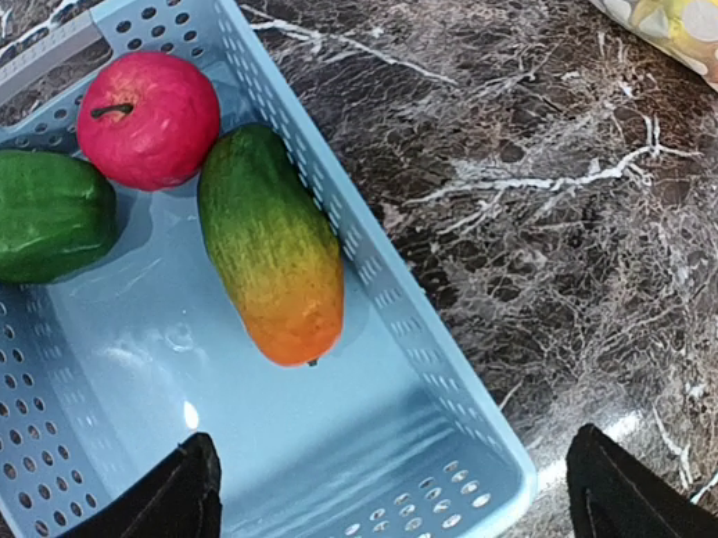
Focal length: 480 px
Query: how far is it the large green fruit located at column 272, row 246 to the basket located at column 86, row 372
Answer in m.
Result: 0.144 m
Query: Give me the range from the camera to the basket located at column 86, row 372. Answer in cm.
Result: 22.2 cm
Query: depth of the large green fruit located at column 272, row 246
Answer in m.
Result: 0.202 m
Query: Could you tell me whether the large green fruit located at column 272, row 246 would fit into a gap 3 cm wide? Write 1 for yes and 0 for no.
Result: 0
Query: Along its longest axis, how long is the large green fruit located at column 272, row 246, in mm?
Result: 112 mm
